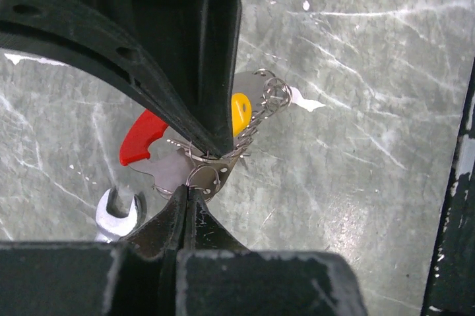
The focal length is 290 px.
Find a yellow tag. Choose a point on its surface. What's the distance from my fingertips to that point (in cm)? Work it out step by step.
Where the fingertips would meet: pixel (190, 193), depth: about 14.9 cm
Yellow tag: pixel (241, 105), depth: about 17.0 cm
Ahead = object depth - fingertip depth = 17.0 - 14.9 = 2.1 cm
Right of the fingertips: about 2.9 cm
Down from the fingertips: about -5.0 cm
Distance = sqrt(ahead^2 + right^2 + down^2) = sqrt(2.1^2 + 2.9^2 + (-5.0)^2) = 6.1 cm
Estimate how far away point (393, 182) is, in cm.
22.7
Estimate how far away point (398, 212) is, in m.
0.225
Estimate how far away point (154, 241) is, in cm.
7.9
